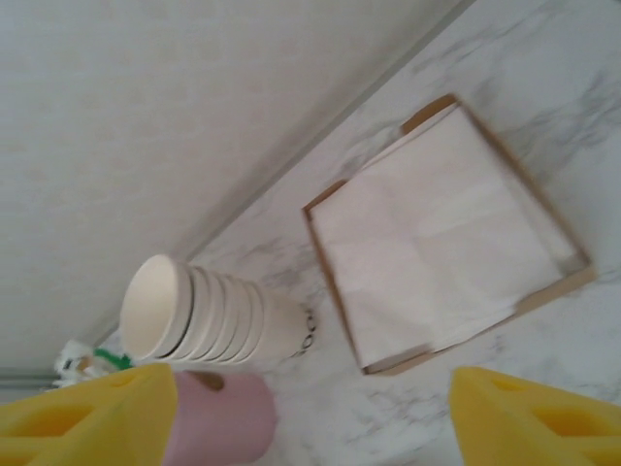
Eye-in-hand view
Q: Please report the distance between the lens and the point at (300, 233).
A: approx. 20.8 inches
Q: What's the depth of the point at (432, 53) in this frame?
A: approx. 18.8 inches
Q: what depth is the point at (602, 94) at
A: approx. 13.6 inches
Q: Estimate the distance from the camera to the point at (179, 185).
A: approx. 22.4 inches
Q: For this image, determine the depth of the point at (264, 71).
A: approx. 18.7 inches
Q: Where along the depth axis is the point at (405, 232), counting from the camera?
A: approx. 15.0 inches
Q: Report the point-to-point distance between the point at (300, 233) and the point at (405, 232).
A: approx. 7.2 inches
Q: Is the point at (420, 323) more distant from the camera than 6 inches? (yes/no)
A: yes
